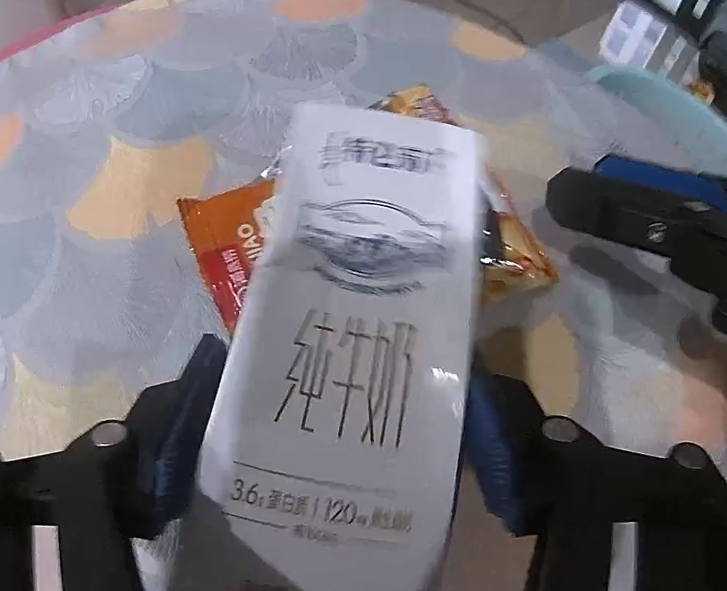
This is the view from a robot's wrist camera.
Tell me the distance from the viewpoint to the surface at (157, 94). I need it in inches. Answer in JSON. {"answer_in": 6.7}
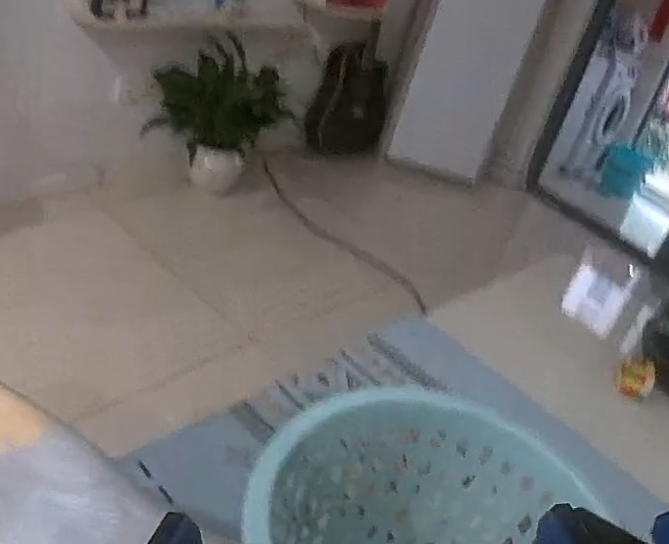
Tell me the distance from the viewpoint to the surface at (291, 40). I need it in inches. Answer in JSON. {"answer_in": 89.5}
